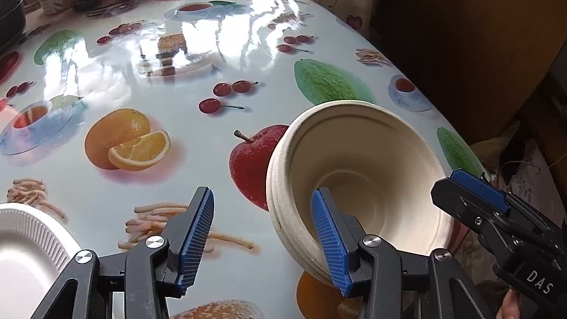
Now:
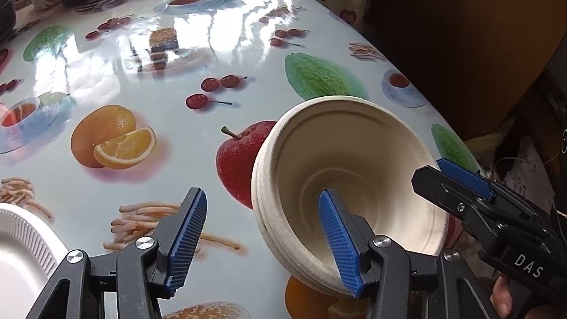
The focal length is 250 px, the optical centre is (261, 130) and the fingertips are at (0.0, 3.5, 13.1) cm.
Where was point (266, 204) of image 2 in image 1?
[281, 203]
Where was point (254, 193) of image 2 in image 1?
[268, 193]
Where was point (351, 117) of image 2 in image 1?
[360, 120]
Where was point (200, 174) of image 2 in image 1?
[214, 176]
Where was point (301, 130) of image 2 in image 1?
[312, 133]
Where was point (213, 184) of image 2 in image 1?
[227, 186]
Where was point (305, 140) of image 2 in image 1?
[316, 143]
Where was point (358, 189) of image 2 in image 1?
[366, 191]
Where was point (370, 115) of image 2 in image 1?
[378, 119]
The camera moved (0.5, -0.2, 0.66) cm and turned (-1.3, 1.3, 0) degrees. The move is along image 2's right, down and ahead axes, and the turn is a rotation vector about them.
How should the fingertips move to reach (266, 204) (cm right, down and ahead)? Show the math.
Same point in image 1: (281, 203)
Lens distortion: small
With the camera's turn undone = (281, 203) rotated by (1.3, -1.3, 0) degrees = (275, 197)
Disparity in x = 275 - 266 = 9 px, too small to triangulate
Estimated depth: about 11.6 cm
Right of the camera: about 0.3 cm
Down from the camera: about 3.6 cm
Offset = (right, down, depth) - fingertips = (0.3, 3.6, 11.6) - (0.0, 3.5, 13.1) = (0.3, 0.1, -1.5) cm
If I closed now, would that point be between the fingertips? yes
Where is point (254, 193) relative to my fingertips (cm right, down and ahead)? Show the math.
Same point in image 1: (268, 193)
Lens distortion: small
With the camera's turn undone = (268, 193) rotated by (1.3, -1.3, 0) degrees = (262, 187)
Disparity in x = 262 - 254 = 8 px, too small to triangulate
Estimated depth: about 12.9 cm
Right of the camera: about -0.4 cm
Down from the camera: about 3.4 cm
Offset = (right, down, depth) - fingertips = (-0.4, 3.4, 12.9) - (0.0, 3.5, 13.1) = (-0.4, -0.1, -0.2) cm
If I closed now, would that point be between the fingertips? yes
